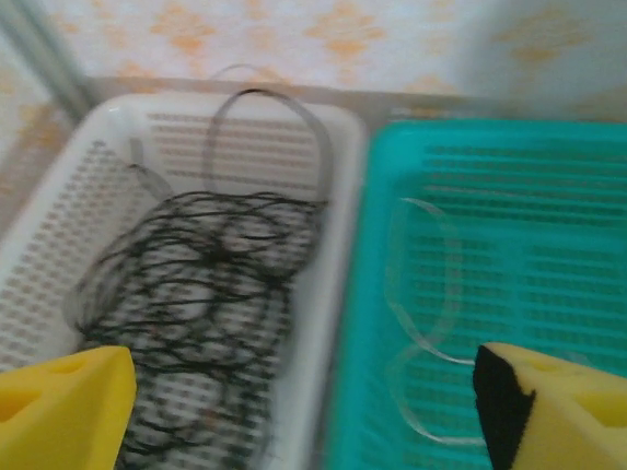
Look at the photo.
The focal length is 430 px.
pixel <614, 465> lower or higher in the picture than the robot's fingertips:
lower
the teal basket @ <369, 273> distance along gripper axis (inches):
6.7
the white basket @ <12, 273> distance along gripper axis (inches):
8.2
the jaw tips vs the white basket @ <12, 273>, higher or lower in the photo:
lower
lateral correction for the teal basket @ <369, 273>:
right
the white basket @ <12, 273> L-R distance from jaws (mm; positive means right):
-225
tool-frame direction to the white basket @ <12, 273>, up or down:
down
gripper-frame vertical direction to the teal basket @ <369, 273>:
down
